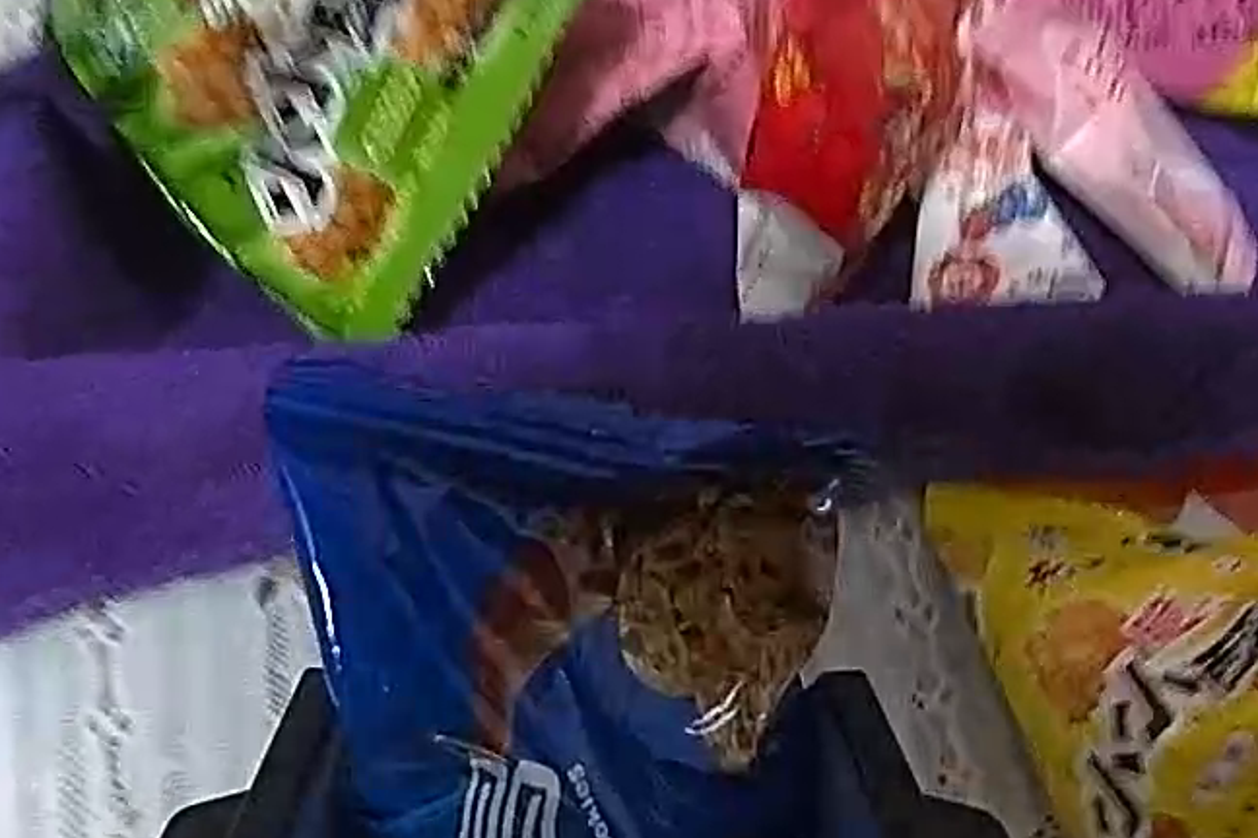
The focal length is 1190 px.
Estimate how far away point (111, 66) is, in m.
0.159
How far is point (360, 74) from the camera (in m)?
0.170
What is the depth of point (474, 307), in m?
0.198
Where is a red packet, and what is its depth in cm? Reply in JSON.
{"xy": [853, 78], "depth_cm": 16.0}
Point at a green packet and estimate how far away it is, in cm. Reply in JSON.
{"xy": [313, 99], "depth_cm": 17.1}
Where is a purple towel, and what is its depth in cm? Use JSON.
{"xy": [117, 449], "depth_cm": 14.8}
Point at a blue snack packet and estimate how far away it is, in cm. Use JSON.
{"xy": [581, 718], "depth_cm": 9.8}
